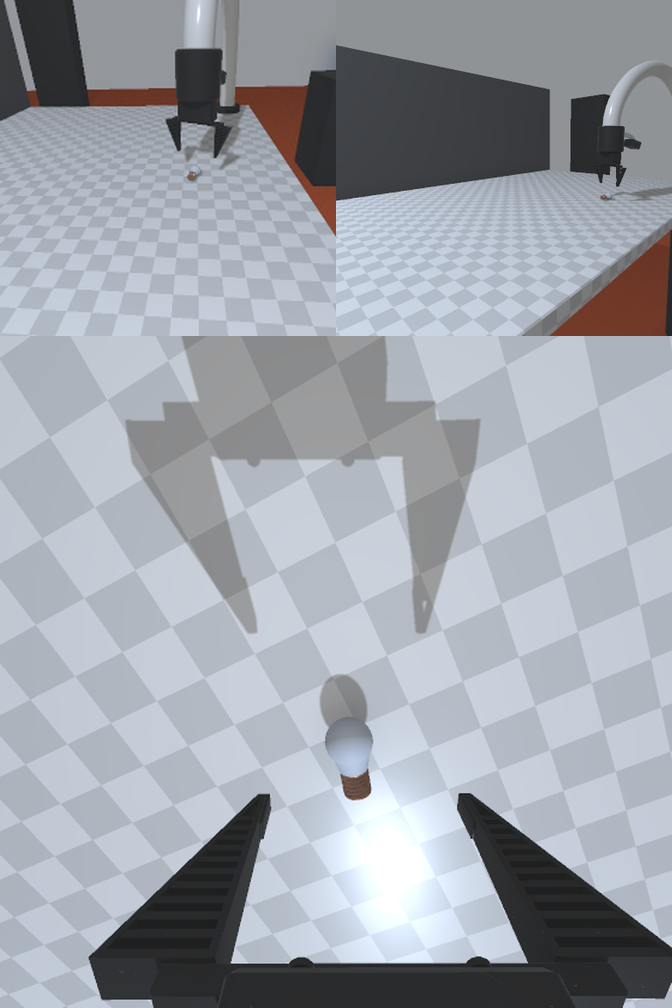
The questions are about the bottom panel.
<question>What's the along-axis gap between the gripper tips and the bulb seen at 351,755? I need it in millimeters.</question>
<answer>That'd be 27 millimeters.</answer>
